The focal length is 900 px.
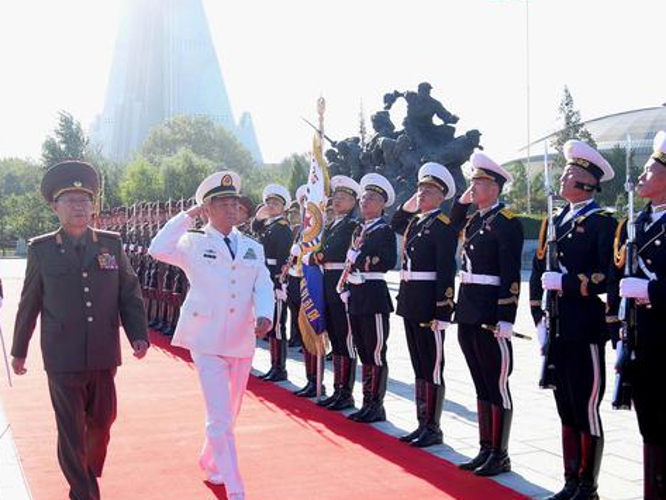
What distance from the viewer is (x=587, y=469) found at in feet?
16.3

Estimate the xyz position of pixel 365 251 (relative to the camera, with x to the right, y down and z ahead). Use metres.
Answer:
(0.28, 0.01, 7.61)

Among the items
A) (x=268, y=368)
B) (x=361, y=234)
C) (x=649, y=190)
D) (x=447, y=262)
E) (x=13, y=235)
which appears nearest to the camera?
(x=649, y=190)

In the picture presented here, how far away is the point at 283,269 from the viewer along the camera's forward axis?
33.1 feet

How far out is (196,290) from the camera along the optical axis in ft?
17.2

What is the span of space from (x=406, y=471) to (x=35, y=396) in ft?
14.6

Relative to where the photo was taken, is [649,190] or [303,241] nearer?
[649,190]

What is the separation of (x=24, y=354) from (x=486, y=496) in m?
2.80

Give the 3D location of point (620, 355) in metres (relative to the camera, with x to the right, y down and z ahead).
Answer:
(1.51, 0.55, 4.64)

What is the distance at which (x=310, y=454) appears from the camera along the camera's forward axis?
638 cm

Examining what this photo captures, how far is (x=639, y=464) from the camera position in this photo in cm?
595

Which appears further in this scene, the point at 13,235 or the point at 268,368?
the point at 13,235

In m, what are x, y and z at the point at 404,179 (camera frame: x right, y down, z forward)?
(2.30, -2.25, 28.61)

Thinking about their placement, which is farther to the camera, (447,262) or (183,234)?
(447,262)

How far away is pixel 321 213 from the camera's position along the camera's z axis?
339 inches

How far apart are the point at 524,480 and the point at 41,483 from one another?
3.06 meters

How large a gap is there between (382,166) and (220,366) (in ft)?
82.6

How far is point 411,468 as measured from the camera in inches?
235

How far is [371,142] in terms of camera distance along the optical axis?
100 feet

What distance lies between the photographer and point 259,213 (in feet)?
38.1

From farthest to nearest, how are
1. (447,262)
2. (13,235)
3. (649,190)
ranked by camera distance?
(13,235), (447,262), (649,190)

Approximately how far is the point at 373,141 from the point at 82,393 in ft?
84.6

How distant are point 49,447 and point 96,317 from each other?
213 centimetres
